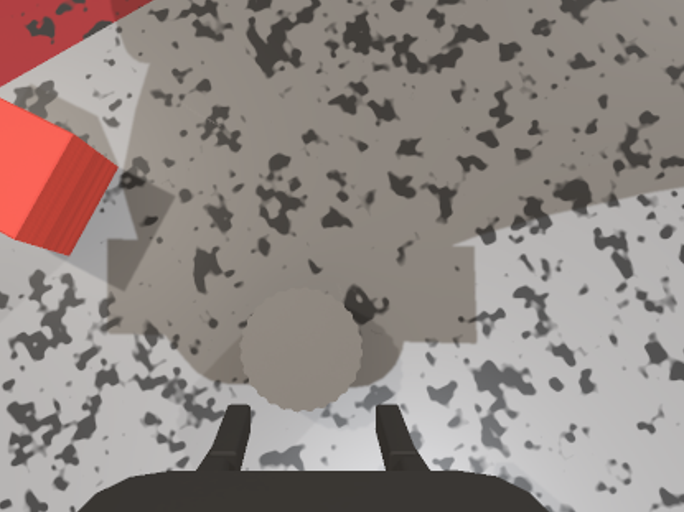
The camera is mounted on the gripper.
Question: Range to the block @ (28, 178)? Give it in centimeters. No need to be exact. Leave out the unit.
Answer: 18

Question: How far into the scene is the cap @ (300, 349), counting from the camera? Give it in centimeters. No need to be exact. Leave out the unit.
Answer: 19

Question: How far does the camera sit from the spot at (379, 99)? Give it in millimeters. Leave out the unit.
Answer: 217

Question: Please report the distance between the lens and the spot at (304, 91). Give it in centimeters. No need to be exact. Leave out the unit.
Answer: 22

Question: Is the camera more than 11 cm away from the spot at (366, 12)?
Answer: Yes.

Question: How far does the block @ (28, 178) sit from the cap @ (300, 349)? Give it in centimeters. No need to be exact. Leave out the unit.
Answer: 10

